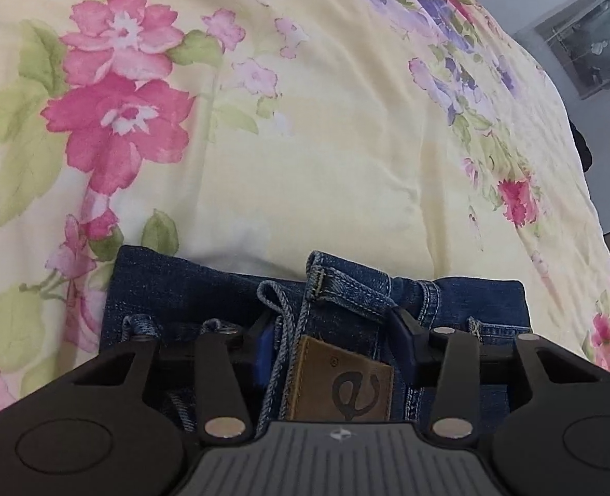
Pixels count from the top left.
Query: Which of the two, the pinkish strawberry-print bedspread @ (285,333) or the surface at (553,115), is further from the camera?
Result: Not in frame.
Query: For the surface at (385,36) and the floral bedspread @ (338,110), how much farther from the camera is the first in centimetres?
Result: 6.2
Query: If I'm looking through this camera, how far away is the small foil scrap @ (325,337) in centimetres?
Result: No small foil scrap in this image.
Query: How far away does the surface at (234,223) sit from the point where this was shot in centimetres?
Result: 18.1
